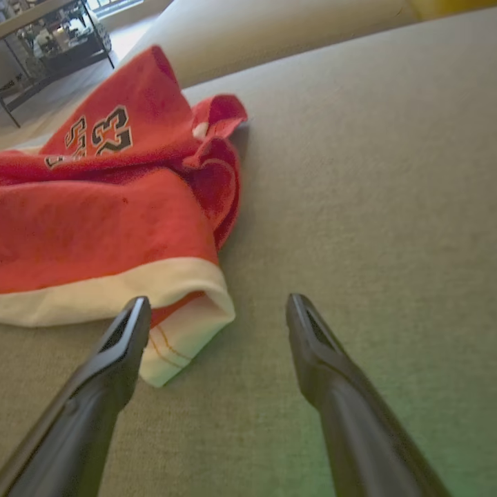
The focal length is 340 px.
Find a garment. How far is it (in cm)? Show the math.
Location: (63, 230)
Opposite edges: (42, 325), (148, 50)
Size in the image = sqrt((148 - 42)^2 + (325 - 50)^2) = 295 px
Real size: about 16.2 cm
Depth = focal length * real size / size in the image = 340 * 16.2 / 295 = 18.7 cm
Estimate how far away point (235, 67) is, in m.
0.525
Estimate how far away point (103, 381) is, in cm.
7.6
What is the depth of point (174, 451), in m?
0.130
